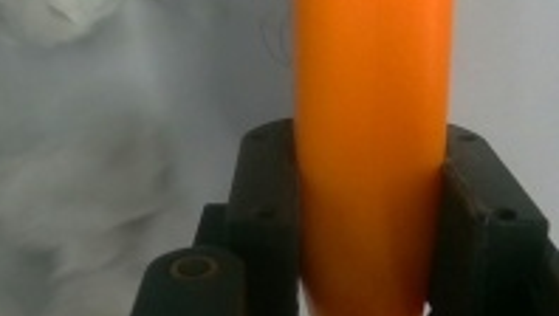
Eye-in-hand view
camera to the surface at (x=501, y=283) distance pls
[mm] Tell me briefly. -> I'd say 76 millimeters.
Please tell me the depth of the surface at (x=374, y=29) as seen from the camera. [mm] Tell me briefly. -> Somewhere near 81 millimeters.
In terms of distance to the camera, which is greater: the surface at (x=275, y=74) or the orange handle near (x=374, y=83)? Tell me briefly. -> It would be the surface at (x=275, y=74).
